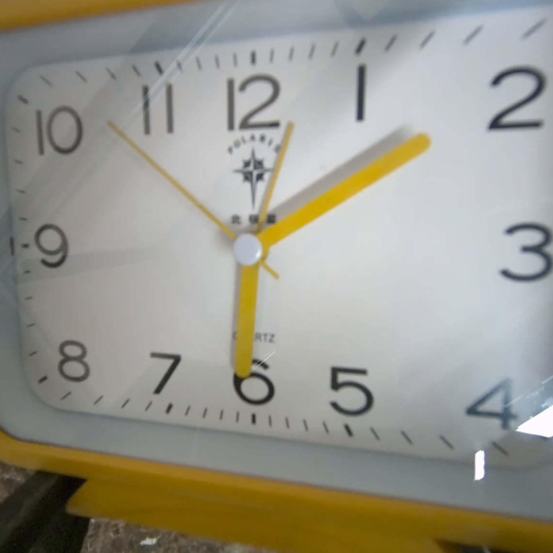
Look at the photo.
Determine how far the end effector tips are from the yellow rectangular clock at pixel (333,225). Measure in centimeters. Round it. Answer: around 7 centimeters
